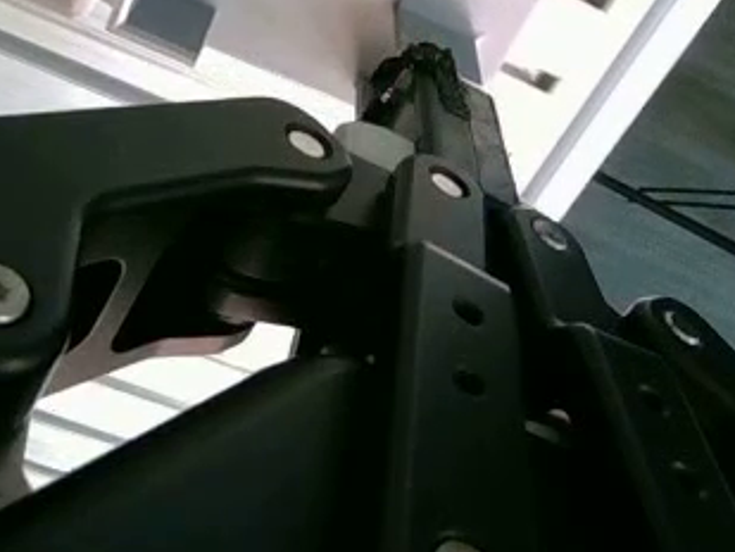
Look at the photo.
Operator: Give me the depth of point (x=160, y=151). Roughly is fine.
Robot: 10 cm
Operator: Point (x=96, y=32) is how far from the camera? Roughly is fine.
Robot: 36 cm
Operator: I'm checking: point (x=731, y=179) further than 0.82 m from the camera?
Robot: yep
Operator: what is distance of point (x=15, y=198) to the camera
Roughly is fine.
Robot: 9 cm
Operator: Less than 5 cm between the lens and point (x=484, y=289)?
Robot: nope
